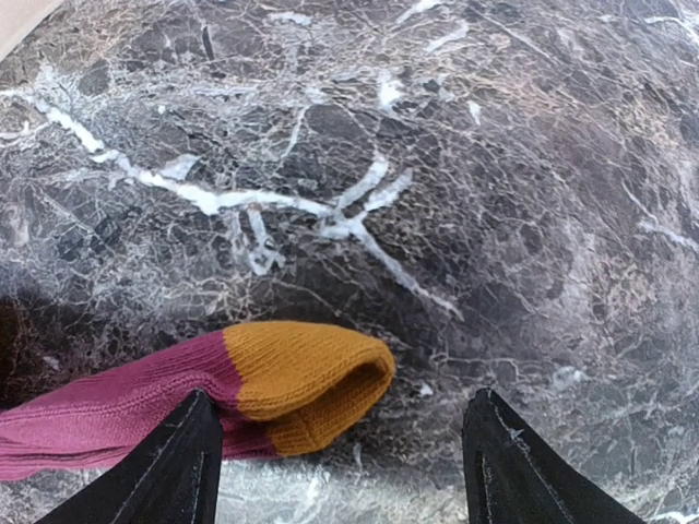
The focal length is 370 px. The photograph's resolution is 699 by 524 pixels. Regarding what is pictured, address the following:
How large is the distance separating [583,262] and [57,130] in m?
0.208

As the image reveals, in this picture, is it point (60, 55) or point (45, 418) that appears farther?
point (60, 55)

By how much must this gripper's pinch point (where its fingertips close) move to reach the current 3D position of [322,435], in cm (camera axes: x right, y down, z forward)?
(-0.6, 2.3, 2.6)

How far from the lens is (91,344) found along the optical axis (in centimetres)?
11.2

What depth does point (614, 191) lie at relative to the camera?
11.8cm

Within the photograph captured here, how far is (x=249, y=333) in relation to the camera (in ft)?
0.342

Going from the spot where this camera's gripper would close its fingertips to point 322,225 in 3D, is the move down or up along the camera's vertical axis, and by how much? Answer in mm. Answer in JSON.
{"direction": "up", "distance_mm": 42}

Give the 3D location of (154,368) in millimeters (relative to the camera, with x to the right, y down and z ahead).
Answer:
(-56, 32, 102)

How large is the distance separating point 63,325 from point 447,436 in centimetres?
14.3

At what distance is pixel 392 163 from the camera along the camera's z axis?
116mm

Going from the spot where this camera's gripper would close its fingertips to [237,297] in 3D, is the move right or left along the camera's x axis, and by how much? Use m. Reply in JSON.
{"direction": "left", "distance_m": 0.033}

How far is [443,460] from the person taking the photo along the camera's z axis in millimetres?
114

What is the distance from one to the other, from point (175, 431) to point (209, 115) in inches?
3.94

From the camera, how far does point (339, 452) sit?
0.372ft

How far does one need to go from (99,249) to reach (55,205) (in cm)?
2.9

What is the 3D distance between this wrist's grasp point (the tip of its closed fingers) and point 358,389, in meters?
0.026

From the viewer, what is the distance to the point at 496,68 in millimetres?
118

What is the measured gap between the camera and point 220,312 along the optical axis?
4.48 inches

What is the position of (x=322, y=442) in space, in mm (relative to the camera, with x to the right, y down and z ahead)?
(-5, 56, 108)

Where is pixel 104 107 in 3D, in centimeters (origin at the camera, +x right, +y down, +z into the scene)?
(-8.9, -5.9, 11.4)

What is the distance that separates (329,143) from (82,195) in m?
0.092

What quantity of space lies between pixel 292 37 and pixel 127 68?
6.5cm

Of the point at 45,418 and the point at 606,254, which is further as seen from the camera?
the point at 606,254

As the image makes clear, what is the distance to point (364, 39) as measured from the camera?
117 mm
